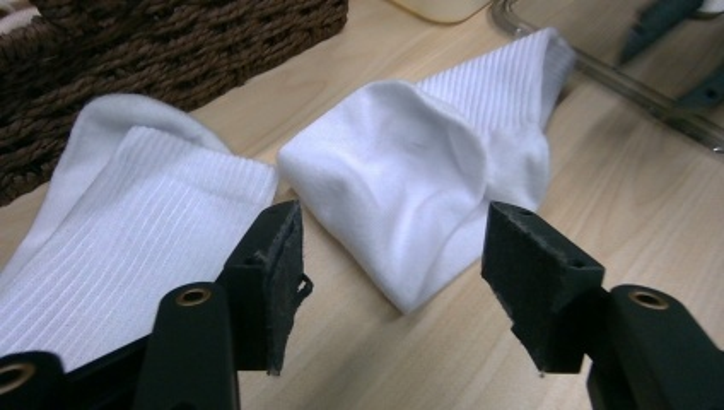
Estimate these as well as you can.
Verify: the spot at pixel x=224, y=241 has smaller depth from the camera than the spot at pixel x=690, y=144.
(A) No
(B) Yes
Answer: B
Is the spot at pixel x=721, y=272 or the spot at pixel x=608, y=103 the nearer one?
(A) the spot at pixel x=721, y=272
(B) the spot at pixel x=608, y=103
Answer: A
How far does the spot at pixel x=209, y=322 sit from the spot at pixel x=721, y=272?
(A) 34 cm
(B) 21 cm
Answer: B
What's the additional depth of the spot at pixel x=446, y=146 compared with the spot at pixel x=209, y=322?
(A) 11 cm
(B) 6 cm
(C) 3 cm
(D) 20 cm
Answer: A
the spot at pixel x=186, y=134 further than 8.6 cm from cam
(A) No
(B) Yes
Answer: B
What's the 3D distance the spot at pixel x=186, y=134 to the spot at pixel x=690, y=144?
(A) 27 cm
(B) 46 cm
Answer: A
